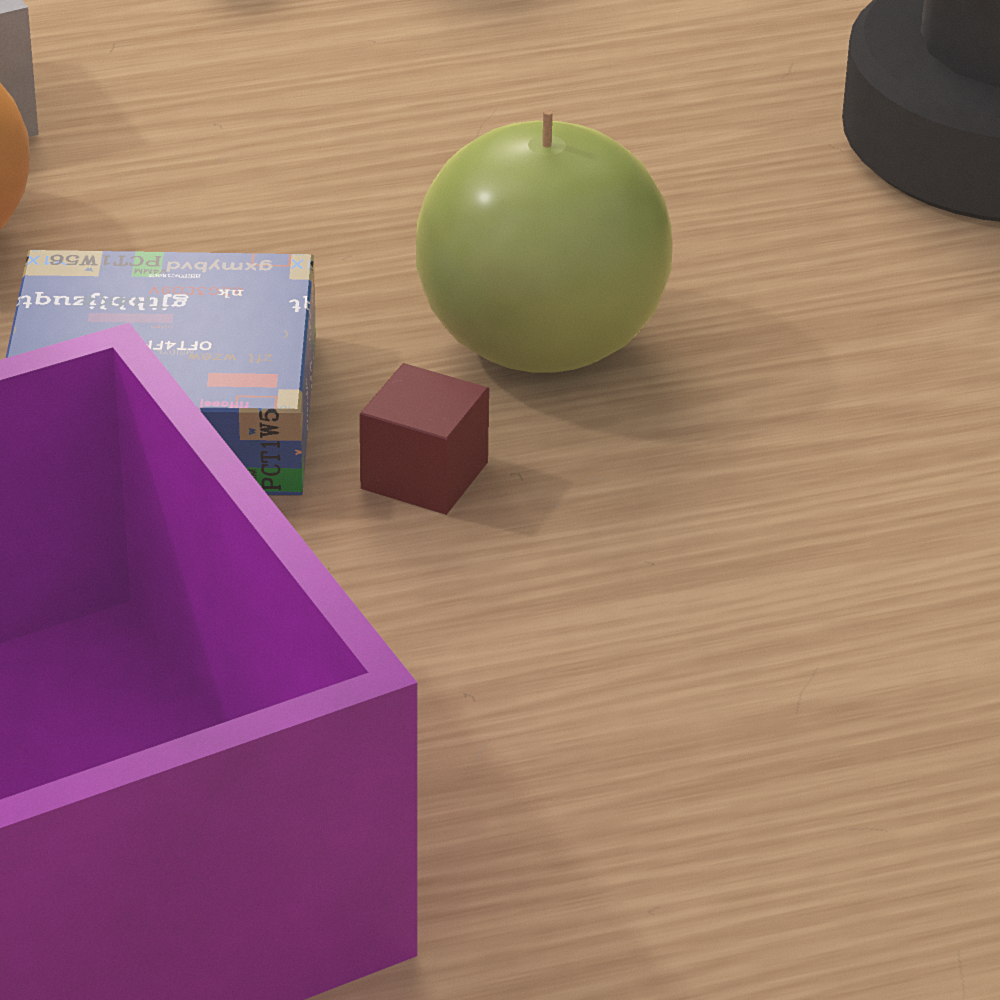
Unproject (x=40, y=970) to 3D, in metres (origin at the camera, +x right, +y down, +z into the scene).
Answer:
(-0.094, 0.096, 0.664)

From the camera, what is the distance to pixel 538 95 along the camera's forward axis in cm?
101.3

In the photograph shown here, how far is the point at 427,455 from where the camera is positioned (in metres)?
0.836

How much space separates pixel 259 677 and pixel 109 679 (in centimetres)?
6.4

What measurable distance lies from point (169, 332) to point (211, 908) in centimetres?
22.4

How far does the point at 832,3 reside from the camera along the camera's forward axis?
3.482 feet

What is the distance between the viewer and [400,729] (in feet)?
2.222

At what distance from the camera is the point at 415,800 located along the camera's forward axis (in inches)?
27.24

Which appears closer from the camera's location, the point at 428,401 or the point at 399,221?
the point at 428,401

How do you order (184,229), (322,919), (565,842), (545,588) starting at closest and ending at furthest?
(322,919), (565,842), (545,588), (184,229)

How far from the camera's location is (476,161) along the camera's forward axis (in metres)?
0.868

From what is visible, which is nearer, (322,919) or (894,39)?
(322,919)

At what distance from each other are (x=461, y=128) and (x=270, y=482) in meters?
0.191

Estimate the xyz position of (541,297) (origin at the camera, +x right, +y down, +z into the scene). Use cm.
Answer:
(1.1, -5.3, 85.7)

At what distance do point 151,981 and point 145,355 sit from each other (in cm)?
15.7

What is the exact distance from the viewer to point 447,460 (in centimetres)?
83.4

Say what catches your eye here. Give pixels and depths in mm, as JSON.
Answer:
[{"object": "cube", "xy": [424, 438], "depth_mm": 833}]

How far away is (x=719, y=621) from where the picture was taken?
2.670 ft
